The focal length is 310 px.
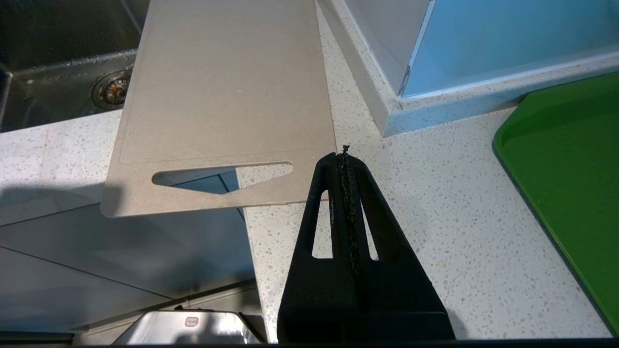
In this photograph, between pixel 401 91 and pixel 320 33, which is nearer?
pixel 401 91

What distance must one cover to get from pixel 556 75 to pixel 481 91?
0.096 meters

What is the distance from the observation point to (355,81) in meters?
0.391

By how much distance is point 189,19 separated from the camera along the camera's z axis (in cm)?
44.7

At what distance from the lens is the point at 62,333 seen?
101.8 centimetres

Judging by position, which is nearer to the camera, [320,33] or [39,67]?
[320,33]

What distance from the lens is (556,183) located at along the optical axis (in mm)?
333

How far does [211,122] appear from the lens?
364 millimetres

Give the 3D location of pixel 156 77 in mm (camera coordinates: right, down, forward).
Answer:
(-197, -126, 396)

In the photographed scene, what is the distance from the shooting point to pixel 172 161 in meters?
0.342

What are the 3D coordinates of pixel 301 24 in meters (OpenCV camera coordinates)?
(-0.013, -0.212, 0.437)

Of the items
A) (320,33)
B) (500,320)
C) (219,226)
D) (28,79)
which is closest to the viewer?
(500,320)

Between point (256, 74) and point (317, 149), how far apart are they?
0.443ft

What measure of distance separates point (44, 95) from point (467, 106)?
0.837m

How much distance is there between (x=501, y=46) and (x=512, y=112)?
0.363ft

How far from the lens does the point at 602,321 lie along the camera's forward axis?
0.267 metres

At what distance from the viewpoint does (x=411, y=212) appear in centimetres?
31.5

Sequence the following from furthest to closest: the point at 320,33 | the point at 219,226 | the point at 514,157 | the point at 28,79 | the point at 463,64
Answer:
1. the point at 28,79
2. the point at 219,226
3. the point at 320,33
4. the point at 514,157
5. the point at 463,64

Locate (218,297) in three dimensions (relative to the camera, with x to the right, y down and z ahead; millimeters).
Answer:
(-342, 455, 1149)

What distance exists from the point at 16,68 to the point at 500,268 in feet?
3.232

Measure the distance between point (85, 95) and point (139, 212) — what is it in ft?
1.742

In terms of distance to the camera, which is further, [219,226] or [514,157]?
[219,226]

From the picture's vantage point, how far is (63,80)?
70.0 cm
